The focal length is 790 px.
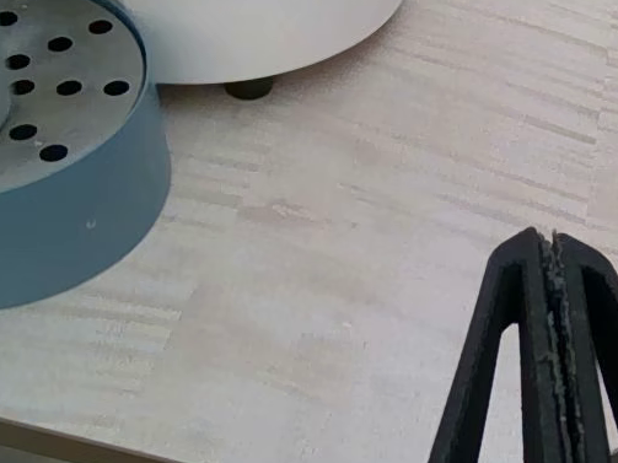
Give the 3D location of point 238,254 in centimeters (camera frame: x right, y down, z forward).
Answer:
(-2.2, 0.8, 28.1)

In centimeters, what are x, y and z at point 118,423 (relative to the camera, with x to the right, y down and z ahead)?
(-5.2, 5.5, 23.5)

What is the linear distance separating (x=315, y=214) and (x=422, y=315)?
5.8cm

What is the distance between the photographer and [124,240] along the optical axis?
0.279 metres

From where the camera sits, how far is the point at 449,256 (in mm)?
278

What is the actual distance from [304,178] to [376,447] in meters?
0.116

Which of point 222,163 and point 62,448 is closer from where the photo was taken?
point 62,448

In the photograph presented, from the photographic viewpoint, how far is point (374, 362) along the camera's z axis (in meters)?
0.248

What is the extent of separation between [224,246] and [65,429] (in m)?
0.081

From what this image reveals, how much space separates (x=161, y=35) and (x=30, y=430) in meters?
0.155

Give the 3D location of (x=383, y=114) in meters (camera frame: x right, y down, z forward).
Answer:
(0.032, -0.048, 0.332)

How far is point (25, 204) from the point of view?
0.806ft

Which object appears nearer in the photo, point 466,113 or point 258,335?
point 258,335

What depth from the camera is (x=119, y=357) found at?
9.98 inches

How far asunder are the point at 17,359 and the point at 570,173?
20.6cm

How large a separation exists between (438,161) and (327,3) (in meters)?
0.078

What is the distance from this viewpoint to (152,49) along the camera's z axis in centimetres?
32.6

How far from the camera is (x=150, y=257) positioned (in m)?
0.282

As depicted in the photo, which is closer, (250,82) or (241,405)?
(241,405)

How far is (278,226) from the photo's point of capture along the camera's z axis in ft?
0.950

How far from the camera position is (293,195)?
300 mm
